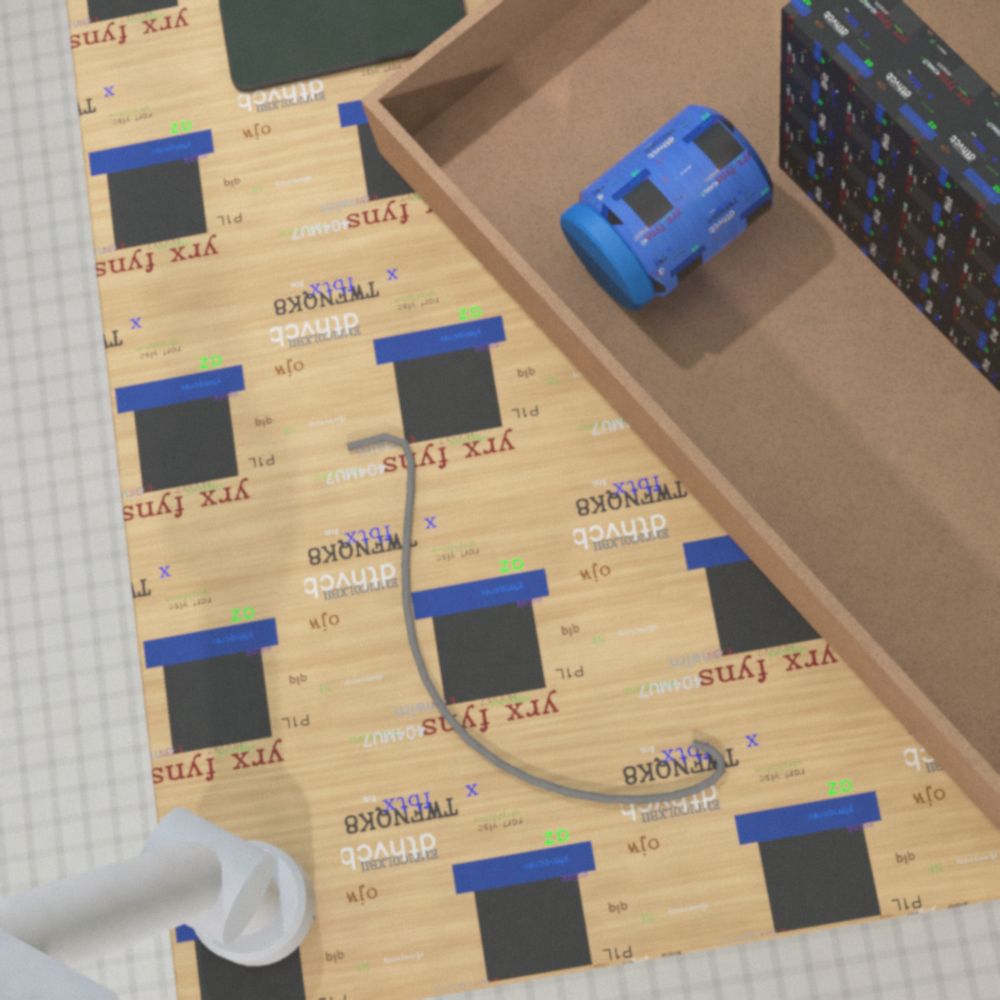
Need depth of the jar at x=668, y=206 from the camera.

Estimated at 1.36m.

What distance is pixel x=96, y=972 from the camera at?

Its depth is about 2.29m.

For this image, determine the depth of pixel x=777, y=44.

1.47m, roughly.

